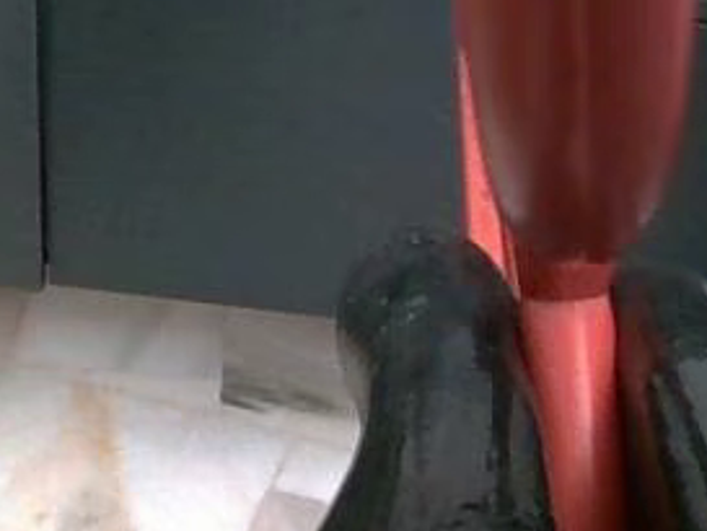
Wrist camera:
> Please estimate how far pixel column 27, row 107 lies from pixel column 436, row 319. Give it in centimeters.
Pixel column 27, row 107 and pixel column 436, row 319 are 80.0 cm apart.
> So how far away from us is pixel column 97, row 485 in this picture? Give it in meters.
The distance between the lens and pixel column 97, row 485 is 1.040 m.
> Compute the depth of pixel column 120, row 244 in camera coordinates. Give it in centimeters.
The distance between the lens and pixel column 120, row 244 is 90.5 cm.
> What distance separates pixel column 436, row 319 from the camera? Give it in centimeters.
Looking through the camera, pixel column 436, row 319 is about 8.1 cm away.
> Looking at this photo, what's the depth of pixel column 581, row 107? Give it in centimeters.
Looking through the camera, pixel column 581, row 107 is about 6.5 cm away.
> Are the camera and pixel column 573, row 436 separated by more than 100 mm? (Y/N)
N
